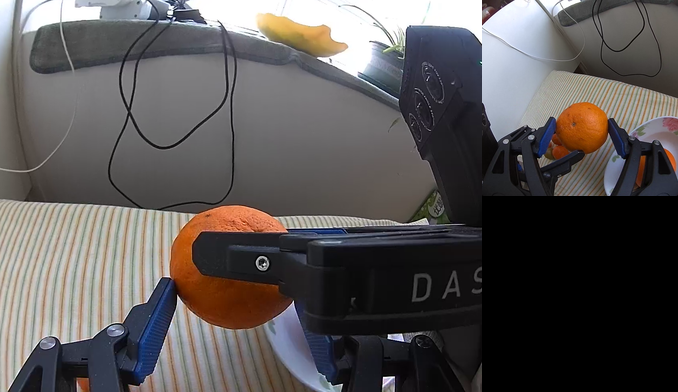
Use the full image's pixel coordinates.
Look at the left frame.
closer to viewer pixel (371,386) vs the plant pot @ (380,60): pixel (371,386)
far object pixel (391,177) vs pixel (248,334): pixel (391,177)
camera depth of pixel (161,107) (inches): 13.8
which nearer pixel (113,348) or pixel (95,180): pixel (113,348)
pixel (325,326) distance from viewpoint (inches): 1.7
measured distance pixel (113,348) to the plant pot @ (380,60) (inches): 25.4
